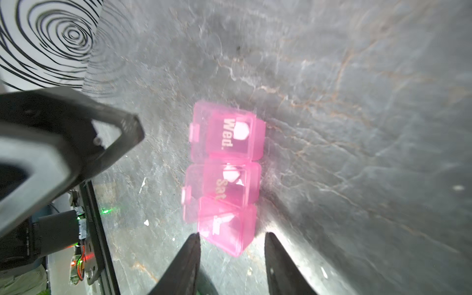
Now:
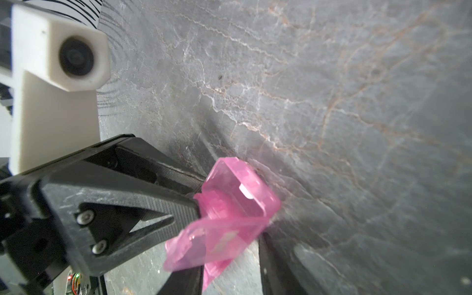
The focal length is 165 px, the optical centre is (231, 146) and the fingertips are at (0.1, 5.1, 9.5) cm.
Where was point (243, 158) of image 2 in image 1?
[262, 118]
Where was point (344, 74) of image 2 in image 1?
[356, 33]
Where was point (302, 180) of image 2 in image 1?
[318, 129]
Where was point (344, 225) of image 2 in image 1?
[356, 161]
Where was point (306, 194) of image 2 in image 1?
[322, 141]
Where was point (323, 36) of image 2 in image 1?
[338, 2]
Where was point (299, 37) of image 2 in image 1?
[315, 5]
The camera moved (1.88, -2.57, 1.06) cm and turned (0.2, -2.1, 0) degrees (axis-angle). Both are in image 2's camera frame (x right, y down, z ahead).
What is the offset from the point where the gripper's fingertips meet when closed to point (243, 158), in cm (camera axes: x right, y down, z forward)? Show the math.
Same point in image 1: (262, 118)
Lens distortion: small, but non-square pixels can throw off triangulation
Estimated depth ≈ 10.9 cm
Right of the camera = (x - centre x) * depth / focal length = (243 - 231) * 10.9 / 165 = 0.8 cm
Down from the camera = (y - centre y) * depth / focal length = (158 - 146) * 10.9 / 165 = 0.8 cm
Offset = (right, down, depth) - fingertips = (0.8, 0.8, 10.9) - (0.1, 5.1, 9.5) = (0.7, -4.3, 1.4) cm
Is that point where the fingertips would close? no
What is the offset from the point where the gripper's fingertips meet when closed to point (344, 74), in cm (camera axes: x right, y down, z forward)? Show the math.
Same point in image 1: (356, 33)
Lens distortion: small, but non-square pixels can throw off triangulation
Estimated depth ≈ 7.6 cm
Right of the camera ≈ 5.3 cm
Down from the camera ≈ -3.1 cm
Offset = (right, down, depth) - fingertips = (5.3, -3.1, 7.6) - (0.1, 5.1, 9.5) = (5.2, -8.2, -1.9) cm
Is that point where the fingertips would close? no
